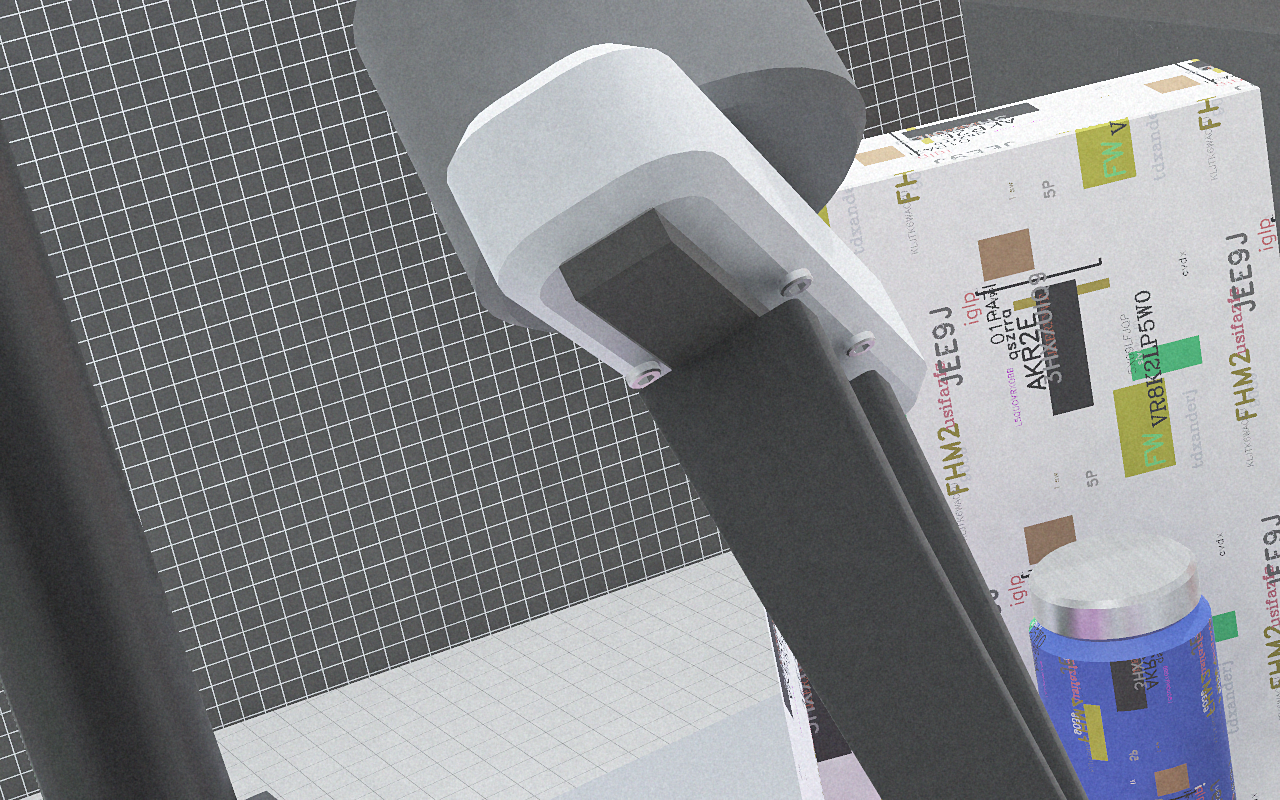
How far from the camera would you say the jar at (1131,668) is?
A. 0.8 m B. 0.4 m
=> A. 0.8 m
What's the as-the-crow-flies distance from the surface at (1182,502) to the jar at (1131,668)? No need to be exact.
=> 0.1 m
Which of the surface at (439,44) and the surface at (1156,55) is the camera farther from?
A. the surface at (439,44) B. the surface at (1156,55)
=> B. the surface at (1156,55)
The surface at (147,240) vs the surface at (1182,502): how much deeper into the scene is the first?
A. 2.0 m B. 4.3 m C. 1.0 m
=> A. 2.0 m
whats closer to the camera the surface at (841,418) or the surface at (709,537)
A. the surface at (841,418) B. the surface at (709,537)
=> A. the surface at (841,418)
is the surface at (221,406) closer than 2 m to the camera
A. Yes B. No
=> B. No
